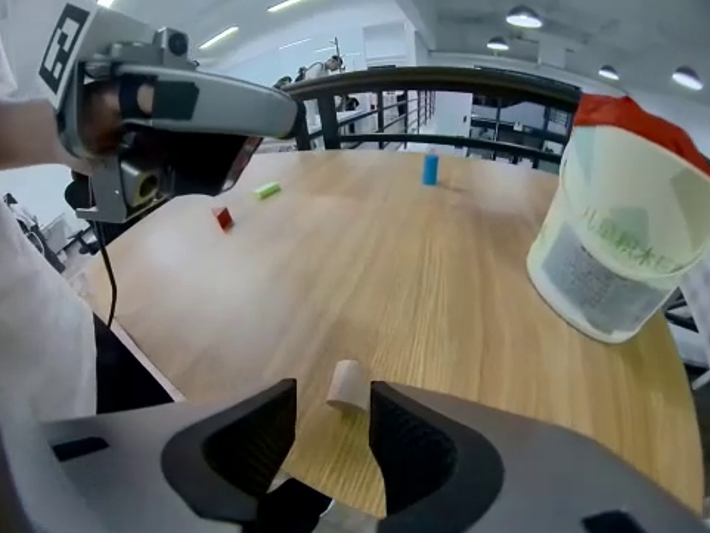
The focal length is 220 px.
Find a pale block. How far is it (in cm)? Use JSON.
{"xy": [346, 384], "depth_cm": 16.3}
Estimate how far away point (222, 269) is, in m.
0.324
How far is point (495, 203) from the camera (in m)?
0.363
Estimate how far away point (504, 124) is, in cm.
483.5
